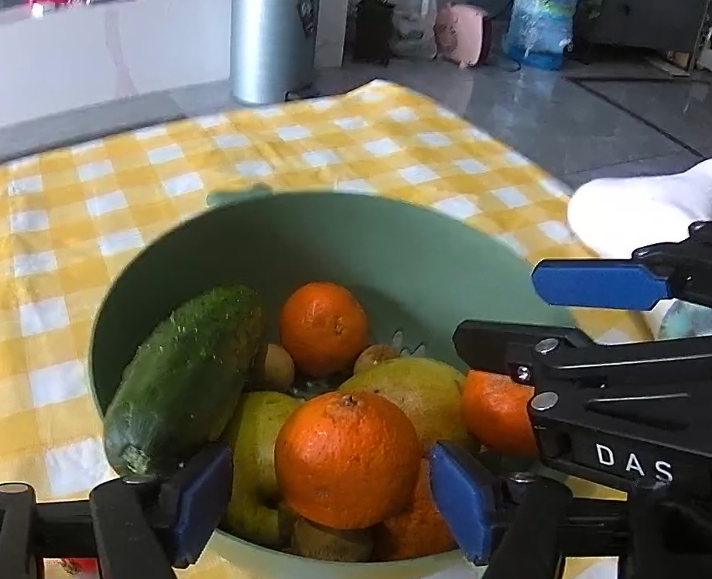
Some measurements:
depth to pixel (x=386, y=34) ... 189 centimetres.
pixel (x=460, y=1) z distance from camera ... 223 centimetres.
depth separation pixel (x=370, y=436) to pixel (x=676, y=15) ... 238 centimetres.
viewer distance to pixel (x=248, y=430) ... 19 centimetres.
line length pixel (x=460, y=1) to pixel (x=611, y=125) ... 88 centimetres.
pixel (x=611, y=125) depth (from camera) ... 184 centimetres.
pixel (x=605, y=298) / pixel (x=386, y=34) distance ... 192 centimetres.
